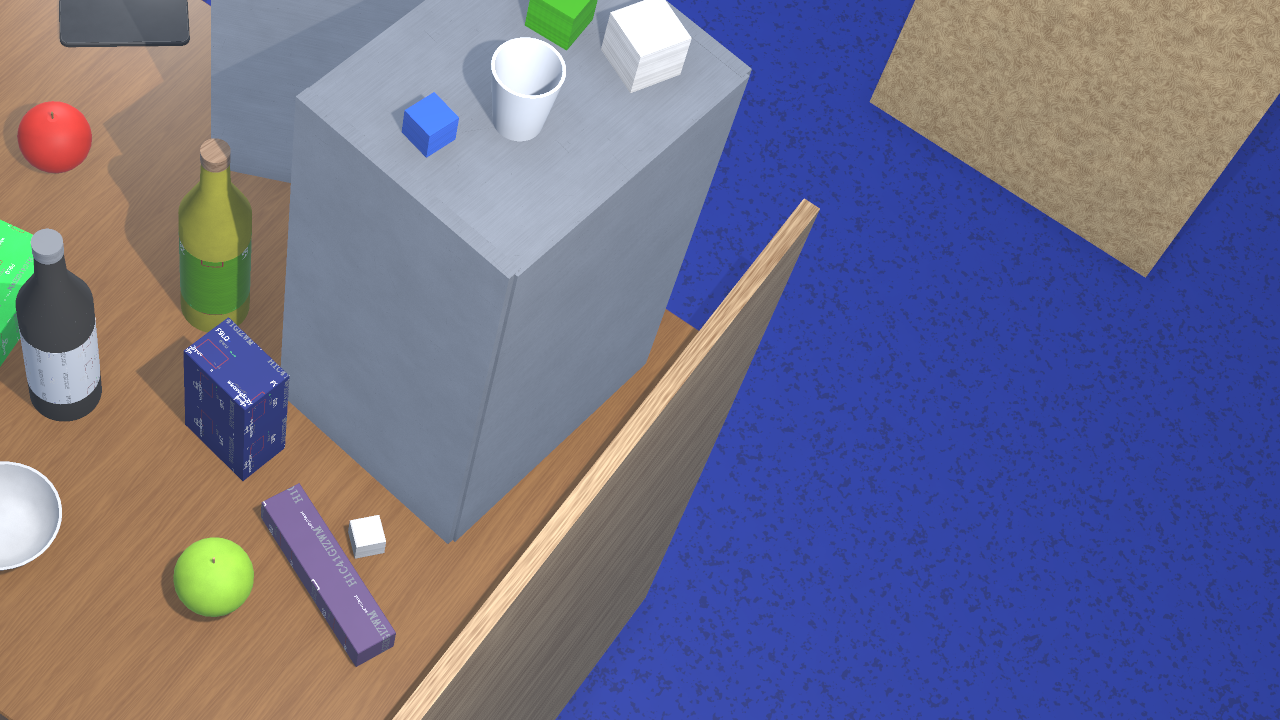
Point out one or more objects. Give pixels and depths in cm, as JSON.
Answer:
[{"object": "cup", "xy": [524, 86], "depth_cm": 187.5}, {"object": "cube", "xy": [367, 536], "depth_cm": 222.3}]

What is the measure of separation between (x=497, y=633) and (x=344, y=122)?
0.49 meters

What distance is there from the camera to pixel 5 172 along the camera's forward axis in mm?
2400

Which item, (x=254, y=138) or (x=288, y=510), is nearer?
(x=288, y=510)

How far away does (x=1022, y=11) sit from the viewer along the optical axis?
323.8 cm

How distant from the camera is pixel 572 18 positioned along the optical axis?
1891mm

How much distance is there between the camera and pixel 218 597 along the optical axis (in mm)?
2131

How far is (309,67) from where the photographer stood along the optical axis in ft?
7.43

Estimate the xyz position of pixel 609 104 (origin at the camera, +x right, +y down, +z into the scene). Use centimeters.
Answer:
(-2.8, -23.2, 190.9)

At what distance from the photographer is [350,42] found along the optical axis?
7.276ft

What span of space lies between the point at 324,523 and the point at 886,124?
5.430 ft

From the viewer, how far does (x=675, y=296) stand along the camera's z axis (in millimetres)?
3331

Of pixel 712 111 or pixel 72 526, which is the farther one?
pixel 72 526

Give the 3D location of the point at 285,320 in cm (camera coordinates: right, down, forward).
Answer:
(-36.8, -4.1, 218.4)

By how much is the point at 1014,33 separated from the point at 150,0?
1.39 meters

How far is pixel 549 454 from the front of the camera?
2.35 metres

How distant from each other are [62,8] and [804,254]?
1.34m

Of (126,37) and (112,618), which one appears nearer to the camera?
(112,618)
